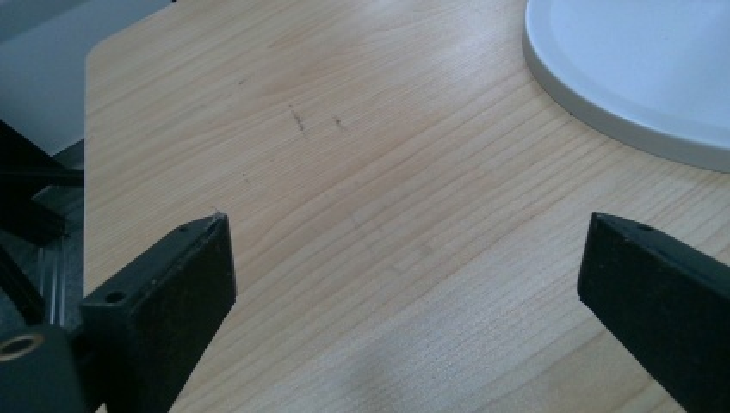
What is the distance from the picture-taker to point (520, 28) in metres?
0.226

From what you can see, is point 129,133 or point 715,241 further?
point 129,133

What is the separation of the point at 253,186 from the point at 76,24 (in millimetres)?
1294

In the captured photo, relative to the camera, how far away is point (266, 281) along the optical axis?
6.93 inches

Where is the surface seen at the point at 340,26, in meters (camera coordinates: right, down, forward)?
(-0.018, -0.135, 0.281)

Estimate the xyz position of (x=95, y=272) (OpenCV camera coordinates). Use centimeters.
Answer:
(-15.1, 3.8, 20.9)

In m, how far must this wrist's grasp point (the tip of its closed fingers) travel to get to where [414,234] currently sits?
0.058

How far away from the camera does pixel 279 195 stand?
20.3 centimetres

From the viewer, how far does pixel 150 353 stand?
2.55 inches

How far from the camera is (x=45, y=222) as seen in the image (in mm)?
1143

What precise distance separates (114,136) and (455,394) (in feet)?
0.959

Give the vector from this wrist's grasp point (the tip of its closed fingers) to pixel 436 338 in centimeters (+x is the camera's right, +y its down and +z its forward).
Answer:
(1.7, 4.4, 3.0)

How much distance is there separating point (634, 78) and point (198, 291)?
0.664 ft

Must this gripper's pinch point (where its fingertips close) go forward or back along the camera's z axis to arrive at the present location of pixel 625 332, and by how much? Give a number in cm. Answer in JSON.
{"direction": "back", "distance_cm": 3.4}

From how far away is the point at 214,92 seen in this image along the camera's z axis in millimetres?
277

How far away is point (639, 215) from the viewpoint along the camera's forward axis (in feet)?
0.484

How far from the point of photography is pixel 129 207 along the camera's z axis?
231 mm

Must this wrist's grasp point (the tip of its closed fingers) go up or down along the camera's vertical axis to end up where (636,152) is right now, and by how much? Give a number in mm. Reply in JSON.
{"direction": "up", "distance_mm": 30}

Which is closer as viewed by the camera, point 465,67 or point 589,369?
point 589,369

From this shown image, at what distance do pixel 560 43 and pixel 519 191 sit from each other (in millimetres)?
92

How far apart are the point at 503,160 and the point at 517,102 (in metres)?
0.039

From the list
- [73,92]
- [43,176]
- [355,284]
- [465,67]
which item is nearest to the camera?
[355,284]

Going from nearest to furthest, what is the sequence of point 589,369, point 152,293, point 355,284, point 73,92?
1. point 152,293
2. point 589,369
3. point 355,284
4. point 73,92

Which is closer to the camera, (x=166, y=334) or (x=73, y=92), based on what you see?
(x=166, y=334)

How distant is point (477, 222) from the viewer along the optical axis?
0.538 ft

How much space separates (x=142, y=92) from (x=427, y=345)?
30.5 cm

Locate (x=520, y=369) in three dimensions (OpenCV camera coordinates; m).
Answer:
(0.055, 0.057, 0.130)
